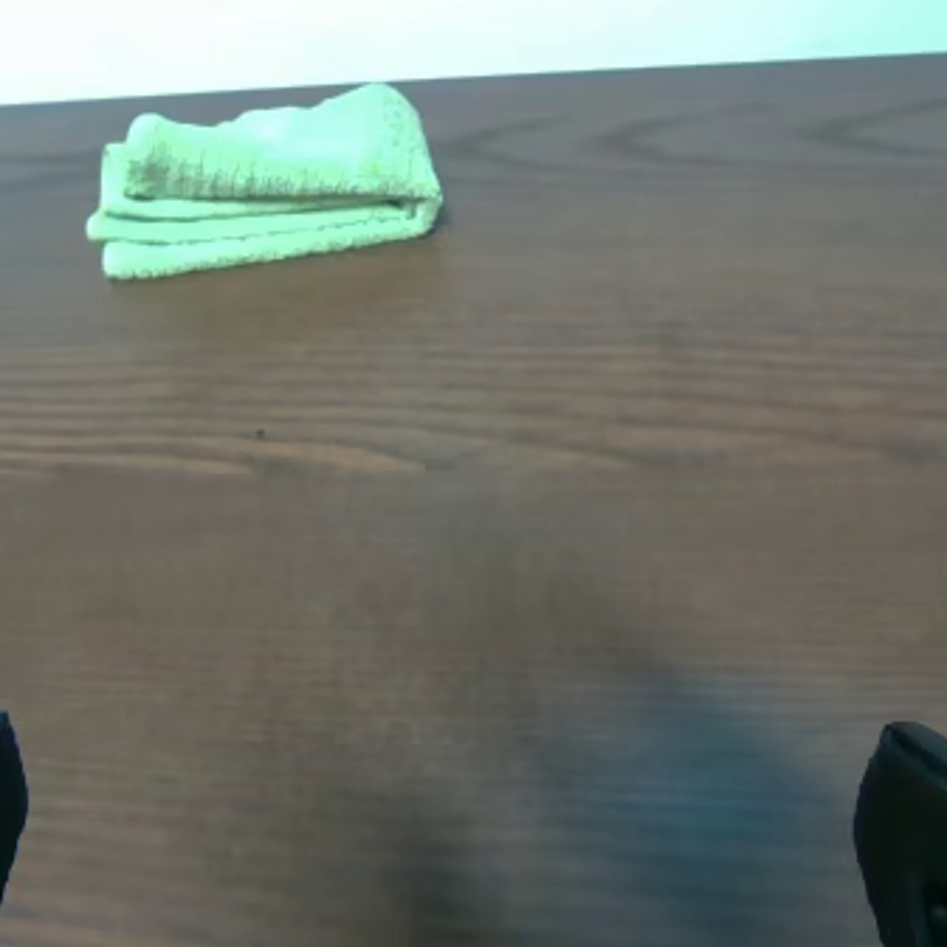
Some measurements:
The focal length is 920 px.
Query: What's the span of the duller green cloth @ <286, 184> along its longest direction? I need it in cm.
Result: It measures roughly 16.1 centimetres.
